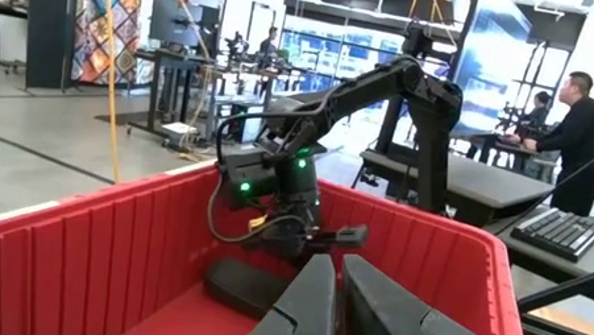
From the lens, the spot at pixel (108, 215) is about 453 mm away.
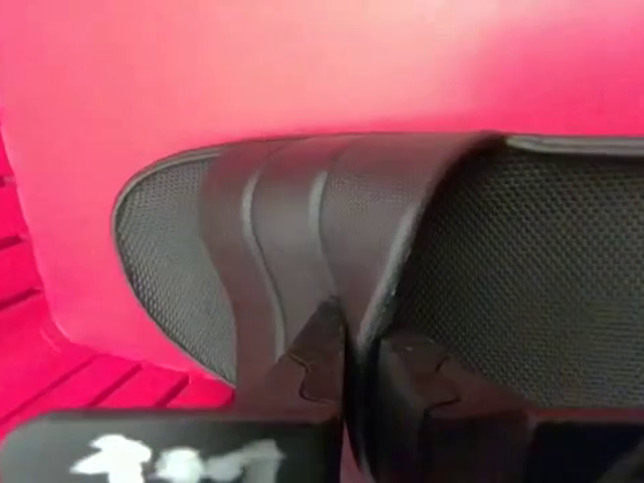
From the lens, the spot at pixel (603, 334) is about 124 mm away.
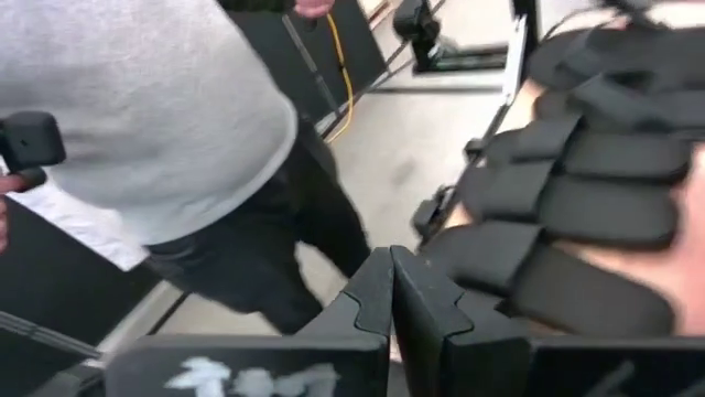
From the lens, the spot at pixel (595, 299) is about 392 mm away.
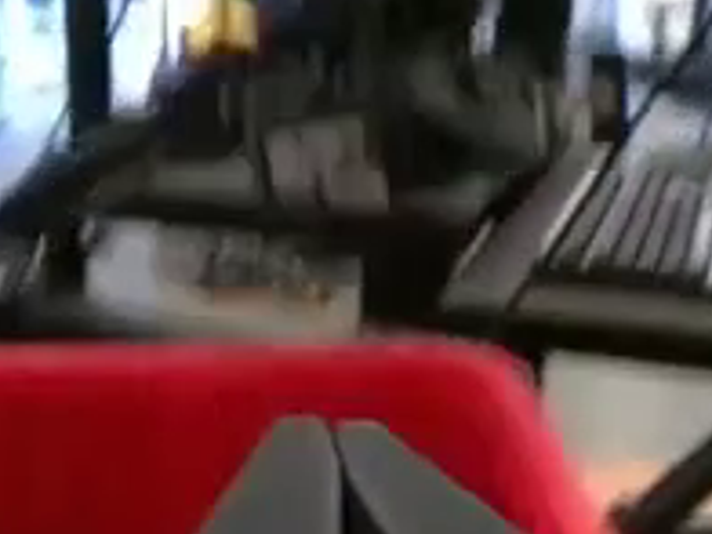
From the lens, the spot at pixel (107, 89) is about 1146 mm away.
